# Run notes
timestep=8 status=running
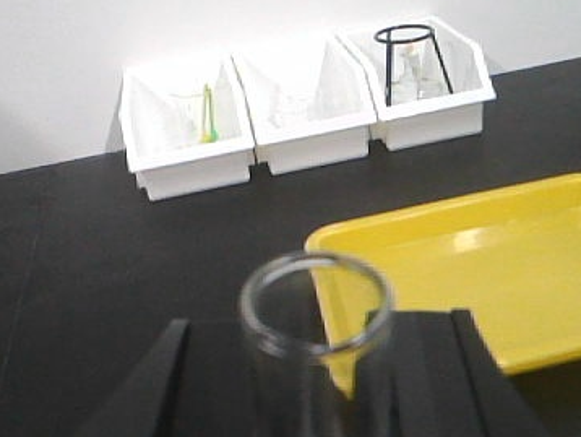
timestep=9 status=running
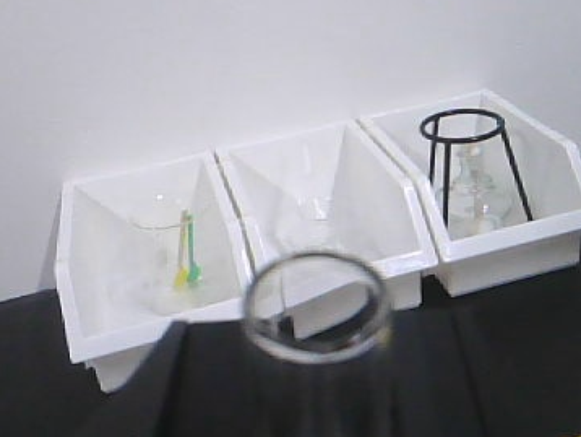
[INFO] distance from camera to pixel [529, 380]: 61.3 cm
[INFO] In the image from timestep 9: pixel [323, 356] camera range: 8.8 cm
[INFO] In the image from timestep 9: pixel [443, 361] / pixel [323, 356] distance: 2.0 cm
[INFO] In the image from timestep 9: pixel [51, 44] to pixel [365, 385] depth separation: 66.5 cm
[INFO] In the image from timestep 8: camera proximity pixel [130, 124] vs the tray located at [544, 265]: the tray located at [544, 265]
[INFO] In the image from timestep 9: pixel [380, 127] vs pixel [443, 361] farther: pixel [380, 127]
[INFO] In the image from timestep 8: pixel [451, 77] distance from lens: 108.3 cm
